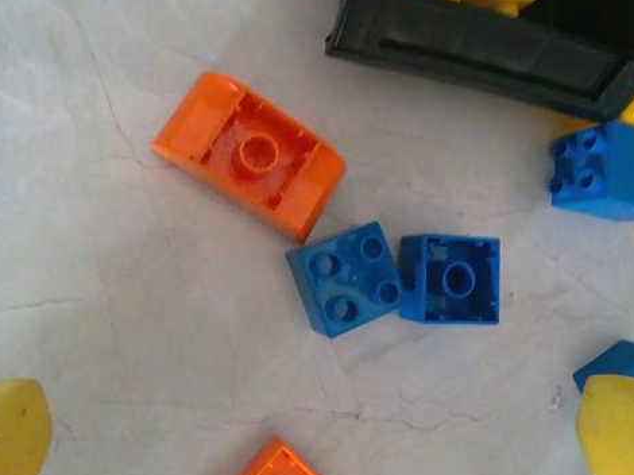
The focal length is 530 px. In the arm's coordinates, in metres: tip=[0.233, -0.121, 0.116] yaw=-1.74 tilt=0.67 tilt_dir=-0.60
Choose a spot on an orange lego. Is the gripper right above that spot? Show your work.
Orange lego: at (250, 154)
Where the gripper would land: (222, 345)
Offset right in the picture ≈ 0.005 m
Offset up in the picture ≈ 0.064 m
Picture right, in the arm's axes = (cos(yaw), sin(yaw)) = (cos(-1.74), sin(-1.74)) = (-0.168, -0.986)
Picture up, in the arm's axes = (-sin(yaw), cos(yaw)) = (0.986, -0.168)
Move = offset right × picture right + offset up × picture up = 0.005 × (-0.168, -0.986) + 0.064 × (0.986, -0.168) = (0.062, -0.016) m
New position = tip + move = (0.233, -0.121) + (0.062, -0.016) = (0.295, -0.137) m
Length of the move = √(0.062² + (-0.016)²) = 0.064 m
Lined up (within 0.02 m)? 0.064 ≥ 0.02, so no
